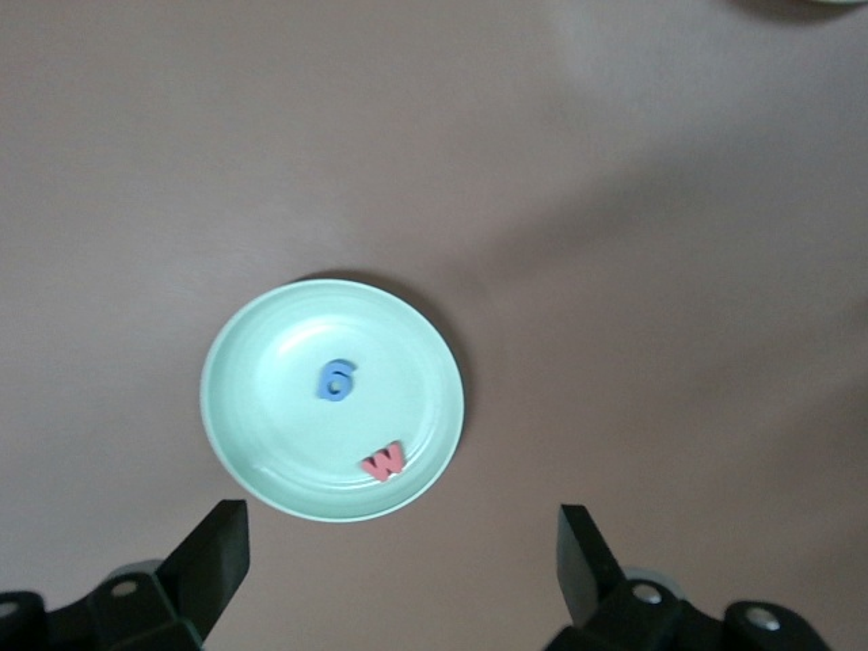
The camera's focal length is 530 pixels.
[request] alignment move for the green plate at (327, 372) (centimetres)? Number only. Use signs: + is right and down.
[reply] [-7.6, -0.9]
[request] whats the distance gripper tips -> the small red foam letter
In centimetres, please. Number only.
[reply] 27.2
[request] If we only count the gripper's forward direction, how far is the green plate from the fingertips (centimetres)? Number only.
[reply] 24.7
